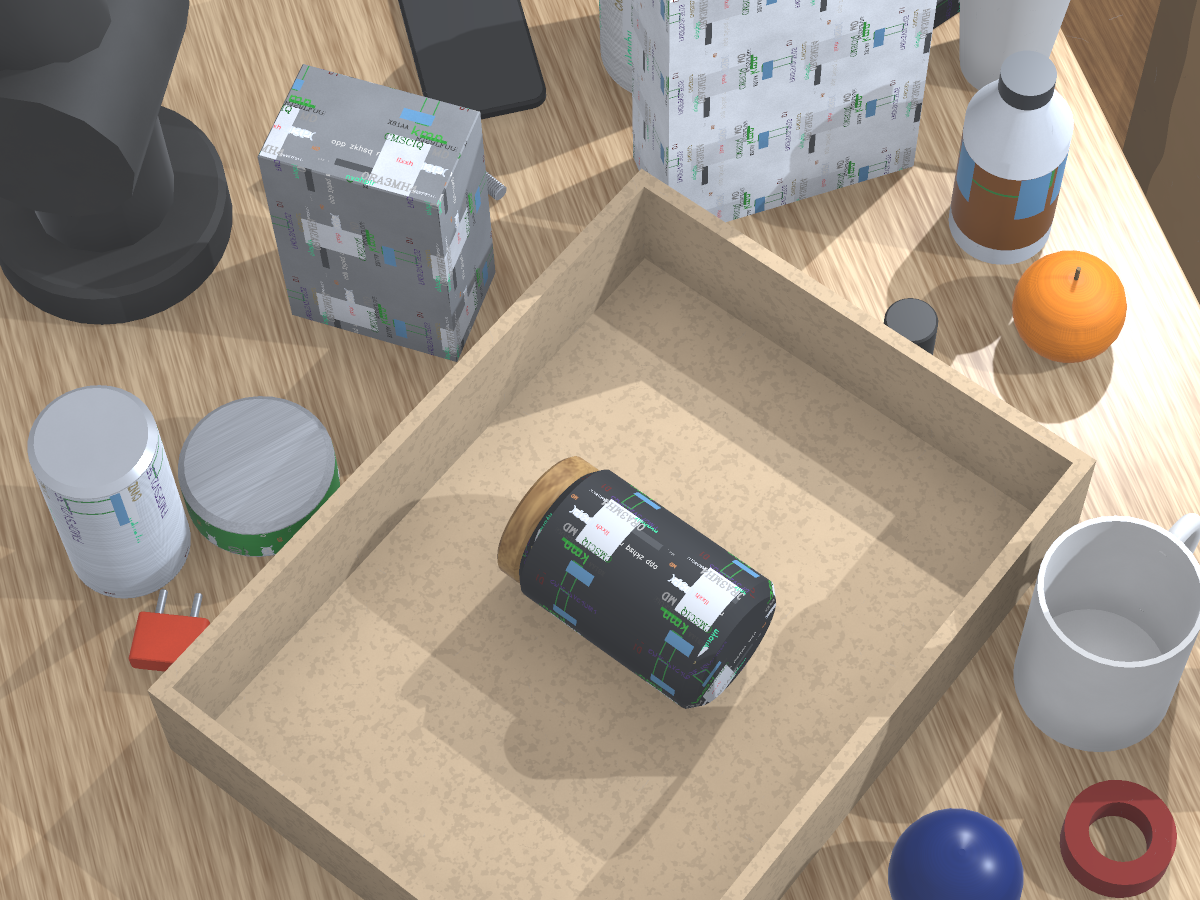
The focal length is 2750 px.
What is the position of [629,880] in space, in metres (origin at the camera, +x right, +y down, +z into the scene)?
(0.015, 0.219, 1.395)

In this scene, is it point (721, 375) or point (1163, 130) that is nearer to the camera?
point (721, 375)

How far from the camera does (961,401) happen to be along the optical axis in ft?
4.776

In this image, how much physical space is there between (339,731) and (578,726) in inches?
4.92

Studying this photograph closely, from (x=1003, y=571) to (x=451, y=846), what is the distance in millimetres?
314

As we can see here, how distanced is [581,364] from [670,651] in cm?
22.3

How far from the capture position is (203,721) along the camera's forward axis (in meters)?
1.364

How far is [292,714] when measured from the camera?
1.443 metres

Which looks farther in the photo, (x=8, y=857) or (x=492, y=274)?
(x=492, y=274)

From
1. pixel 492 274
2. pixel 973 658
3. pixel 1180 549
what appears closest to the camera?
pixel 1180 549

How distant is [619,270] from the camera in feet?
5.104

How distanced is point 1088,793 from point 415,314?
447 mm

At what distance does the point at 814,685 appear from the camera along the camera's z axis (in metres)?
1.446

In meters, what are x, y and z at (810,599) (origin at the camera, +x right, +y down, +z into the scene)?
(0.113, 0.080, 1.470)

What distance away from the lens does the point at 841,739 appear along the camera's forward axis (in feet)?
4.693

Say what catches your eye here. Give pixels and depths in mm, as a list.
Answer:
- mug [1114,616]: 1461 mm
- charger [164,635]: 1455 mm

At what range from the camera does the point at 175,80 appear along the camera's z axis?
5.410 ft

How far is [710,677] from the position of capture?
4.588 ft
